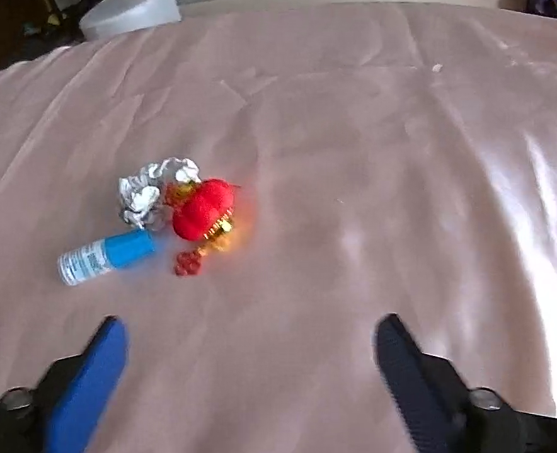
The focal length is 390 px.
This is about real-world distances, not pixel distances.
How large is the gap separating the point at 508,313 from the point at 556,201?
84 millimetres

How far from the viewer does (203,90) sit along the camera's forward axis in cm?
30.4

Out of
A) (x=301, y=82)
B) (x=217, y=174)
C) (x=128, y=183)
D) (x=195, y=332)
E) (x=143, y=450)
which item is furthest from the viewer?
(x=301, y=82)

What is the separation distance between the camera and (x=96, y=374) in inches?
3.26

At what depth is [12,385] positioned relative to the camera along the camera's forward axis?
16.7 centimetres

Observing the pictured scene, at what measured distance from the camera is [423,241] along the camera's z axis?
7.41 inches

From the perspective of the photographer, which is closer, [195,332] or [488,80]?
[195,332]

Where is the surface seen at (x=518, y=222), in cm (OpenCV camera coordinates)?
(13.1, -0.2, 18.3)

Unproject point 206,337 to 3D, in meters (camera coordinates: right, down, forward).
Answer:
(-0.033, 0.052, 0.176)

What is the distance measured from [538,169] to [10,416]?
27.1 cm

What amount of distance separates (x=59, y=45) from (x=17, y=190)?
182.8cm

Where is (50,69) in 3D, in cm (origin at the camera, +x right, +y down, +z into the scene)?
(-29.2, -20.5, 41.1)

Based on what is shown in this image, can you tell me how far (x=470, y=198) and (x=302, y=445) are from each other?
15.4cm

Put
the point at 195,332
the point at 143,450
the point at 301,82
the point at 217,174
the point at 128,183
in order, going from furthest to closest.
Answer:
the point at 301,82
the point at 217,174
the point at 128,183
the point at 195,332
the point at 143,450

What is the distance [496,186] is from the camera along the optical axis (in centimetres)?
19.9

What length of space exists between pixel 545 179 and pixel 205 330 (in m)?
0.215

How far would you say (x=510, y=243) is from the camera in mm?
176

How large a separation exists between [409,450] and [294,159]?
174 mm

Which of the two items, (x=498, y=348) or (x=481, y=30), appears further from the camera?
(x=481, y=30)

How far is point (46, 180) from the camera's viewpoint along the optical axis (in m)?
0.269

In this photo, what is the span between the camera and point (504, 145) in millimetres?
217

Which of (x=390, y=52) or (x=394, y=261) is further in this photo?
(x=390, y=52)

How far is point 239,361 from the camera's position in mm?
166
